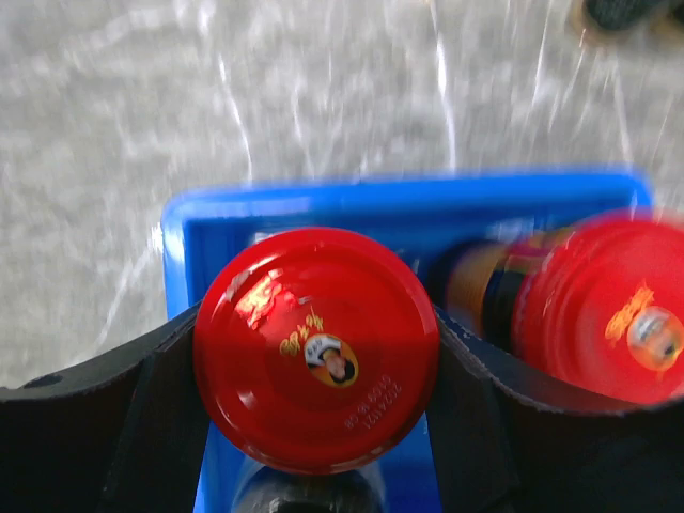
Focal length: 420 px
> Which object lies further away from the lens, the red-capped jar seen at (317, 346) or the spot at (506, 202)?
The spot at (506, 202) is the farther one.
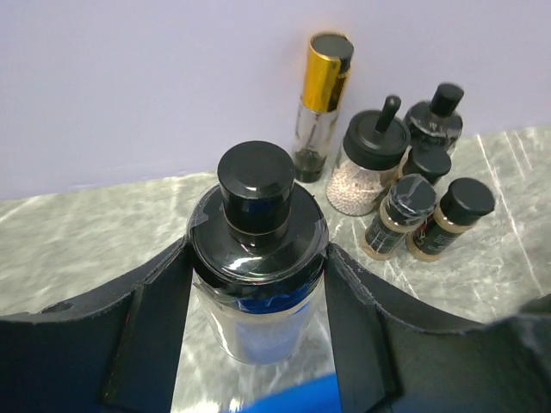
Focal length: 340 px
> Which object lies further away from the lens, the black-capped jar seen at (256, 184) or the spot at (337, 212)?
The spot at (337, 212) is the farther one.
